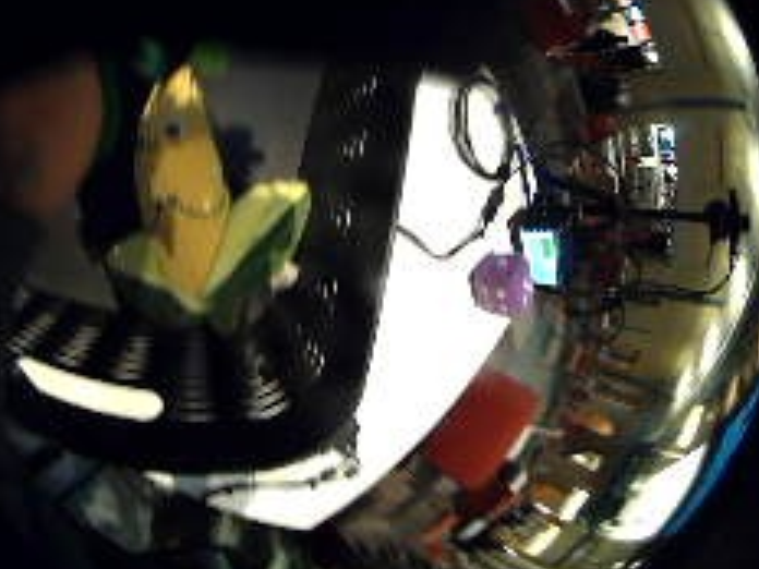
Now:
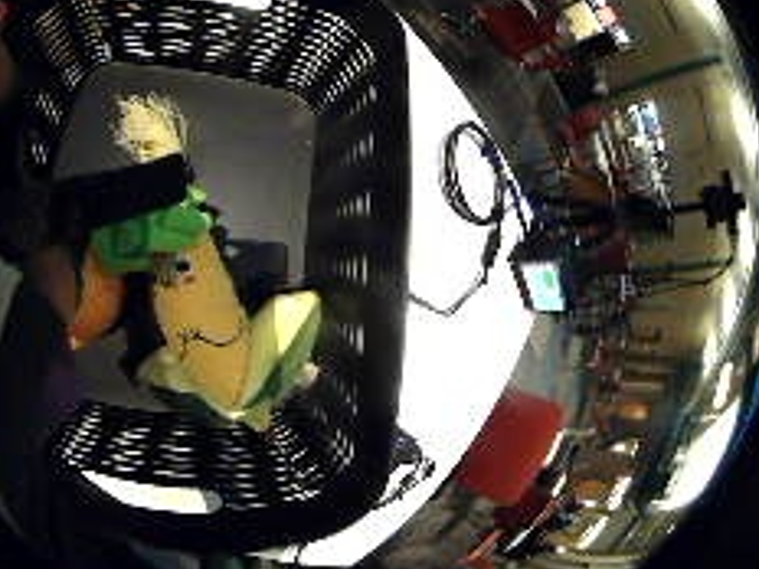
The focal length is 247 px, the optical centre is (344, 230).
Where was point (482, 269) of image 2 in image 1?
[482, 222]
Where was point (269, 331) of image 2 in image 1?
[251, 212]
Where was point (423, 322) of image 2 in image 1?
[416, 261]
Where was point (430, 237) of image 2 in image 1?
[432, 173]
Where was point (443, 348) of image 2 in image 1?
[431, 294]
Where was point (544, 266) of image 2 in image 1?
[544, 234]
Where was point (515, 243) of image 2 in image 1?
[516, 209]
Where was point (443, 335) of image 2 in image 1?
[434, 281]
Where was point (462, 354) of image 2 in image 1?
[450, 307]
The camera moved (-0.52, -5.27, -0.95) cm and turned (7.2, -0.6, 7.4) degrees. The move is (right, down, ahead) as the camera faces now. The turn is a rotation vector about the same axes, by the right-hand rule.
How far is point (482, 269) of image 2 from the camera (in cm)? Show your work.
In image 1: (482, 222)
Lens distortion: too large to triangulate
Depth by eye: about 33.3 cm
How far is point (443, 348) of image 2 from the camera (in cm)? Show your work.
In image 1: (431, 294)
Lens distortion: too large to triangulate
Depth by eye: about 28.8 cm
